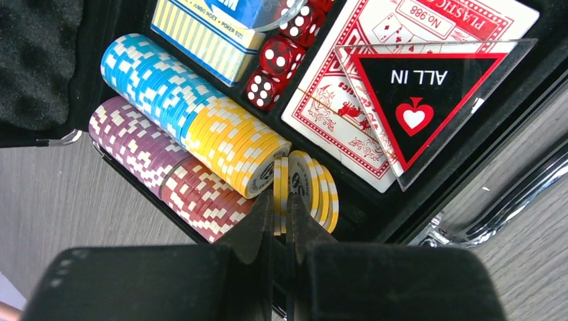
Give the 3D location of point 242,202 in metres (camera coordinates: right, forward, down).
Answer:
(-0.024, 0.168, 0.024)

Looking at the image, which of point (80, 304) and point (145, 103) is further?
point (145, 103)

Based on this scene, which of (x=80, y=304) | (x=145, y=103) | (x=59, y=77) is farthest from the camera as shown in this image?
(x=59, y=77)

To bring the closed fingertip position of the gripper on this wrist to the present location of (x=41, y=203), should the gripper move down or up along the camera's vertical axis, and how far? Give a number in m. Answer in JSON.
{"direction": "down", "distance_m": 0.032}

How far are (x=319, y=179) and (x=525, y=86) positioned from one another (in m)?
0.086

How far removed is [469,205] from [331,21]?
116 mm

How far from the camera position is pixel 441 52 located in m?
0.111

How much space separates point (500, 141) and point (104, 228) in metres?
0.336

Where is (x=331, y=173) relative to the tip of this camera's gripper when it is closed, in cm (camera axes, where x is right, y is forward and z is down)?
(2.8, 0.1, -1.2)

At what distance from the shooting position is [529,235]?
142mm

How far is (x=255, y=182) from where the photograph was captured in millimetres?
152

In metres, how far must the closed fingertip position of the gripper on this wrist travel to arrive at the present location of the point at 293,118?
0.041

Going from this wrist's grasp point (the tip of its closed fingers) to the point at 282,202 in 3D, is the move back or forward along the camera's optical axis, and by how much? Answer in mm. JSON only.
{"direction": "back", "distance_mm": 28}

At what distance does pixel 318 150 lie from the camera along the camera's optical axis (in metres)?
0.149

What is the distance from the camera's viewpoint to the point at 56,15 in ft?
0.535

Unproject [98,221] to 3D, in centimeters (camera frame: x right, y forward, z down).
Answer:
(-19.2, 29.8, 6.3)

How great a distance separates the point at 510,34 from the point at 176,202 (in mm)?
175

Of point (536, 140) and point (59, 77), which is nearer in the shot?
point (536, 140)

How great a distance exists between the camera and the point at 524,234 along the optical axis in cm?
14.3

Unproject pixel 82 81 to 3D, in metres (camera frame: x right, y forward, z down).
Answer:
(-0.131, 0.187, -0.052)

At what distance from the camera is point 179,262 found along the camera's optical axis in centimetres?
3.3

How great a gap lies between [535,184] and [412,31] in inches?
3.47

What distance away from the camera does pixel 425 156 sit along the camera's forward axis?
4.78 inches

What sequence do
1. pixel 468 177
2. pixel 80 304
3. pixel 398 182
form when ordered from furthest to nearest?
pixel 398 182
pixel 468 177
pixel 80 304

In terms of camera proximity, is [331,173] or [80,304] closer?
[80,304]

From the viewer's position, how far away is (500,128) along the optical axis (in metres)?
0.104

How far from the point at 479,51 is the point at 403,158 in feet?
0.158
